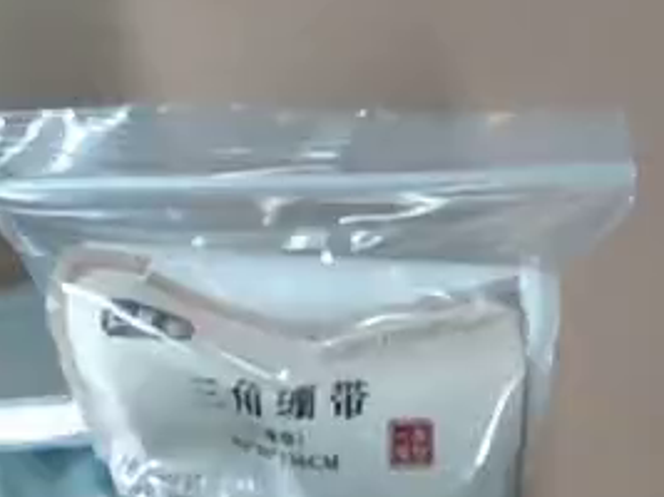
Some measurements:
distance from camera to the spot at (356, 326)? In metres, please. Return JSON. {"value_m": 0.130}
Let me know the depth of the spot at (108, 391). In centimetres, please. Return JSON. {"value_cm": 13.7}
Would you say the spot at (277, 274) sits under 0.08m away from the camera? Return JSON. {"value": false}
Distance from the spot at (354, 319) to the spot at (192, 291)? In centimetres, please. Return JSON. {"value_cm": 2.3}
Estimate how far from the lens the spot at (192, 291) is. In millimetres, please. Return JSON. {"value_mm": 136}
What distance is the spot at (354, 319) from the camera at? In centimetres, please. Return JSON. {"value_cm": 13.1}
